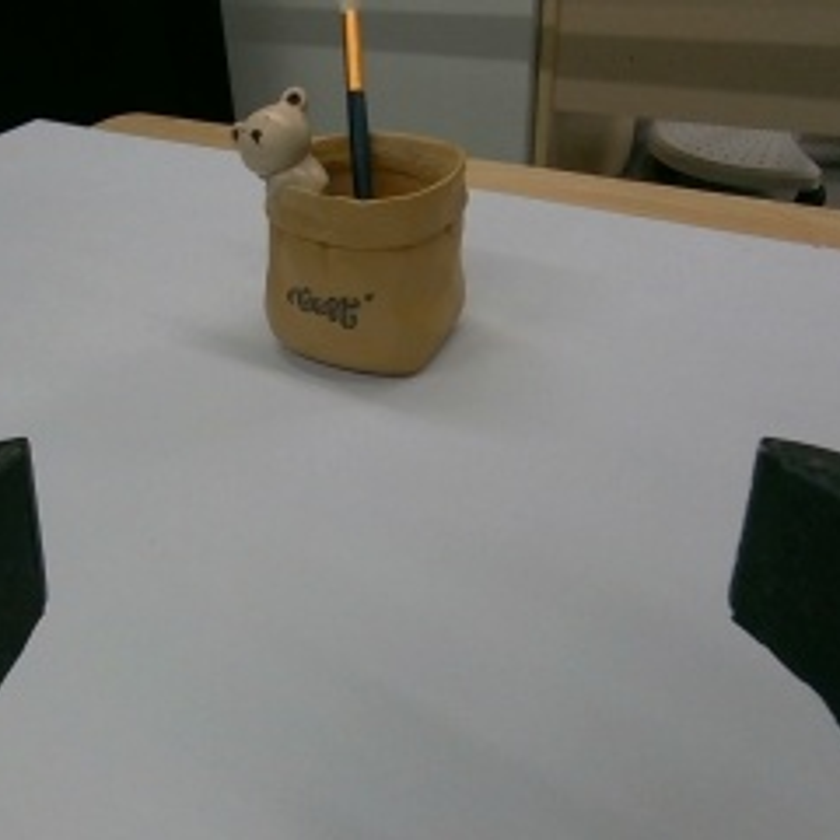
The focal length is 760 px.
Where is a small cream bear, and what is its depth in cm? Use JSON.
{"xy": [274, 134], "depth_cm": 26.9}
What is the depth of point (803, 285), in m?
0.33
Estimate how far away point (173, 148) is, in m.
0.57
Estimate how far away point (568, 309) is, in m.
0.34
